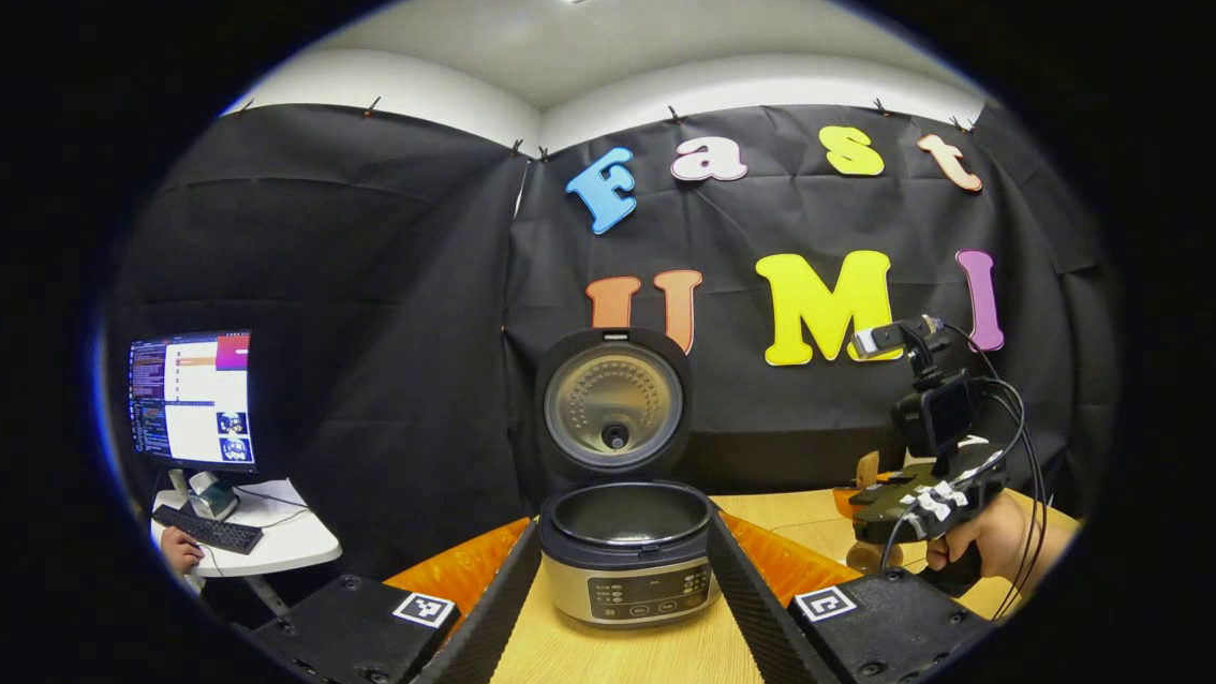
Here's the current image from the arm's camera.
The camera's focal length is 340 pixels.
Q: For moving the lid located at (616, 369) to the rice cooker, state the direction in the image: up or down.
A: Down
Q: Is the lid too wide to go between the gripper's fingers at their full opening of 8 cm? Yes or no?
A: Yes
